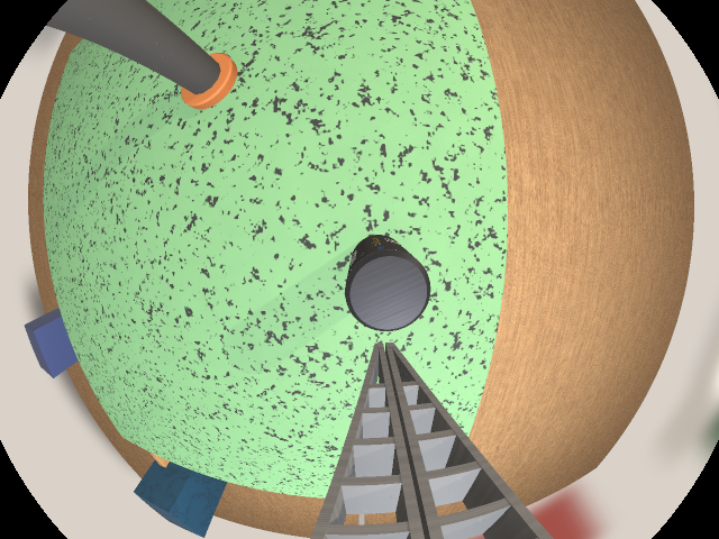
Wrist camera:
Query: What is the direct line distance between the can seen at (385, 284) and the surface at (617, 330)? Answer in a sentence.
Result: The can seen at (385, 284) and the surface at (617, 330) are 2510 mm apart.
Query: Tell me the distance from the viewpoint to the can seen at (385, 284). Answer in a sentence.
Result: The can seen at (385, 284) is at a depth of 180 mm.
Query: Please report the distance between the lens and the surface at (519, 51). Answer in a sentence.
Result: The photo places the surface at (519, 51) at a depth of 824 mm.
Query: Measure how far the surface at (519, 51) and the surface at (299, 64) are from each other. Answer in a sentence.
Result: The vector from the surface at (519, 51) to the surface at (299, 64) has a length of 1558 mm.
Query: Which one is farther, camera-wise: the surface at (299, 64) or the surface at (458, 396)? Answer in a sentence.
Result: In this photo, of the surface at (299, 64) and the surface at (458, 396), the more distant one is the surface at (458, 396).
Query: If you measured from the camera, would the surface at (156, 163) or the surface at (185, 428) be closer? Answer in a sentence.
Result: For the surface at (156, 163) versus the surface at (185, 428), closer to the camera is the surface at (156, 163).
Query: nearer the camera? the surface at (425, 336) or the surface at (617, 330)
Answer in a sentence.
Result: In the comparison between the surface at (425, 336) and the surface at (617, 330), the closer to the camera is the surface at (425, 336).
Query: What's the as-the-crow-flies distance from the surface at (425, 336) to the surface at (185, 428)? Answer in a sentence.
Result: A string stretched from the surface at (425, 336) to the surface at (185, 428) would measure 579 mm.
